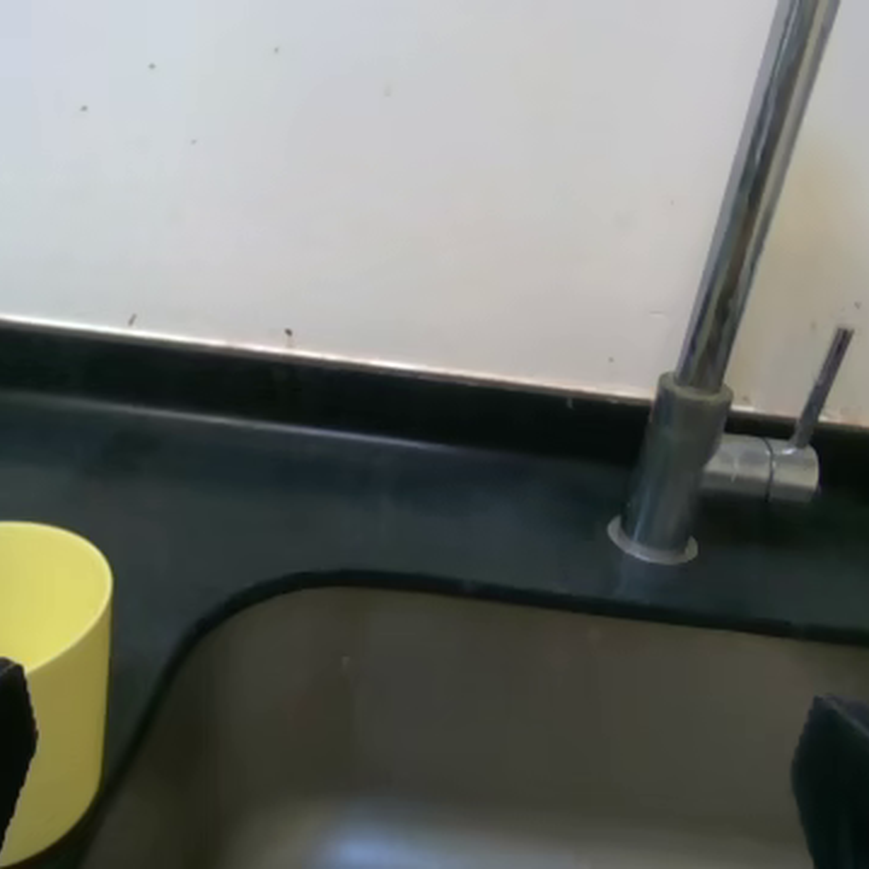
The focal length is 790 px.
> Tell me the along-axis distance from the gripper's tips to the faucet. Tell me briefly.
That'd be 28.1 cm.
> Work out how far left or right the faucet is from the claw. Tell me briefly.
For the faucet: 13.9 cm to the right.
